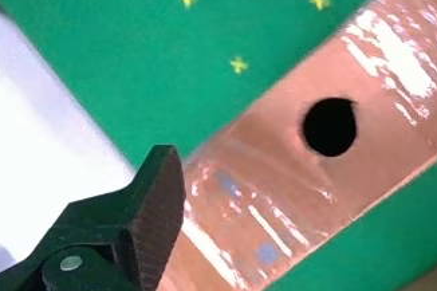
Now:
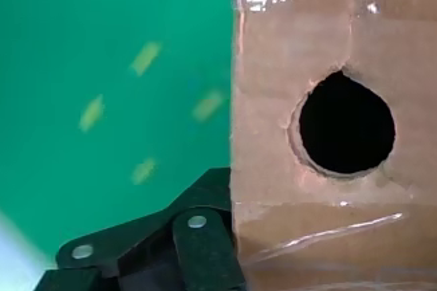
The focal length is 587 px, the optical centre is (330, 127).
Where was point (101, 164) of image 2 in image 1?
[182, 56]
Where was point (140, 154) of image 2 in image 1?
[227, 52]
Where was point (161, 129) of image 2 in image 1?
[255, 27]
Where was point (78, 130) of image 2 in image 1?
[161, 16]
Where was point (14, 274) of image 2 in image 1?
[73, 160]
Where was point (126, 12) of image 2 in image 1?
out of view
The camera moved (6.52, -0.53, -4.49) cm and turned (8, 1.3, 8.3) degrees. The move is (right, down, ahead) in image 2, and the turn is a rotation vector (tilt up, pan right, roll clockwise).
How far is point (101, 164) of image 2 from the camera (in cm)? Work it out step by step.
In image 1: (182, 56)
Lens distortion: small
Without the rotation = (182, 56) rotated by (-8, -1.3, -8.3) degrees = (166, 161)
Parallax in x = 166 − 101 = 65 px
Pixels from centre = 166 − 330 = -164 px
Depth = (focal length × move right − pixels from centre × move ahead) ÷ parallax = (587 × 6.52 − (-164) × (-4.49)) ÷ 65 = (3827.24 − 736.36) ÷ 65 = 3090.88 ÷ 65 = 47.6 cm
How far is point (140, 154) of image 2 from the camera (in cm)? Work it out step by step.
In image 1: (227, 52)
Lens distortion: small
Without the rotation = (227, 52) rotated by (-8, -1.3, -8.3) degrees = (210, 150)
Parallax in x = 210 − 140 = 70 px
Pixels from centre = 210 − 330 = -120 px
Depth = (focal length × move right − pixels from centre × move ahead) ÷ parallax = (587 × 6.52 − (-120) × (-4.49)) ÷ 70 = (3827.24 − 538.8) ÷ 70 = 3288.44 ÷ 70 = 47.0 cm
